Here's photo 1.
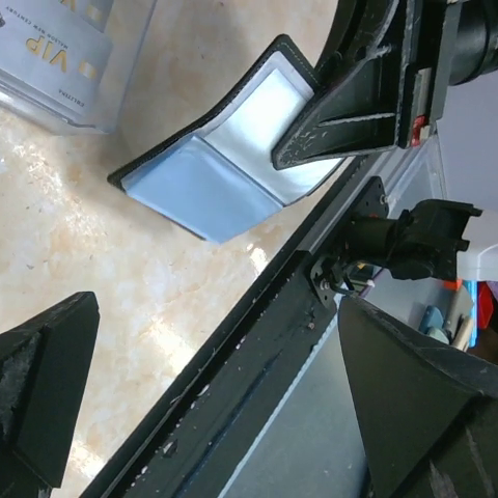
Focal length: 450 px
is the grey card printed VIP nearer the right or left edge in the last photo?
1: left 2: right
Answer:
1: left
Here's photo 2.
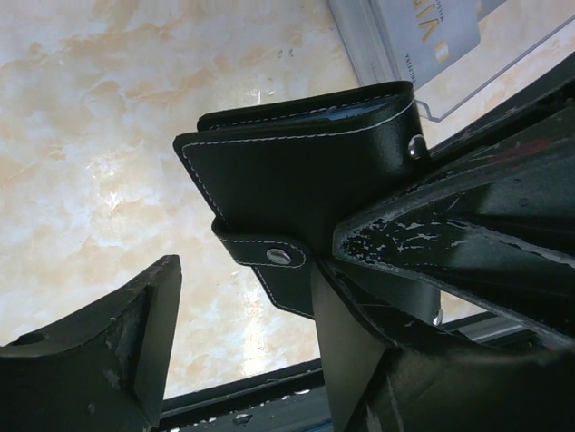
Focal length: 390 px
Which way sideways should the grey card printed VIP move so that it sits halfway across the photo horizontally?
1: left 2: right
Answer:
1: left
